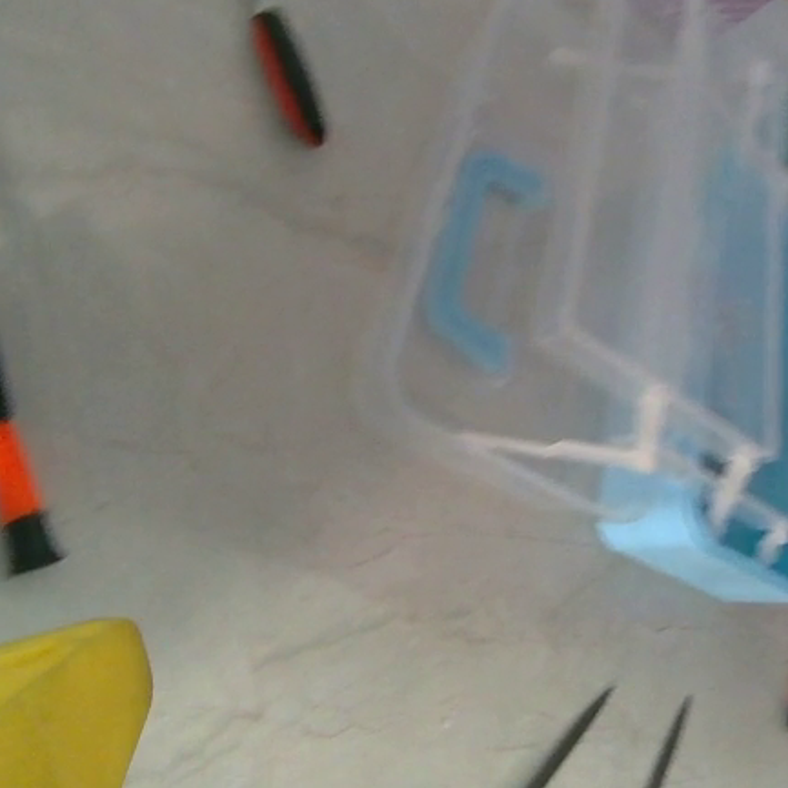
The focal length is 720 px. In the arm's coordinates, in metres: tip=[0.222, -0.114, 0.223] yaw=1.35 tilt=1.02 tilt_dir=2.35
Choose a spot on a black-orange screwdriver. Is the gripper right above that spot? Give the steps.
Black-orange screwdriver: at (33, 550)
Where the gripper would land: (94, 654)
Error right in the image ≈ -0.025 m
Error up in the image ≈ 0.031 m
Image right, in the arm's axes = (cos(yaw), sin(yaw)) = (cos(1.35), sin(1.35)) = (0.219, 0.976)
Image up, in the arm's axes = (-sin(yaw), cos(yaw)) = (-0.976, 0.219)
Move = error right × image right + error up × image up = -0.025 × (0.219, 0.976) + 0.031 × (-0.976, 0.219) = (-0.036, -0.018) m
Target = tip + move = (0.222, -0.114) + (-0.036, -0.018) = (0.186, -0.132) m
Length of the move = √((-0.036)² + (-0.018)²) = 0.040 m
Lined up (within 0.02 m)? 0.040 ≥ 0.02, so no
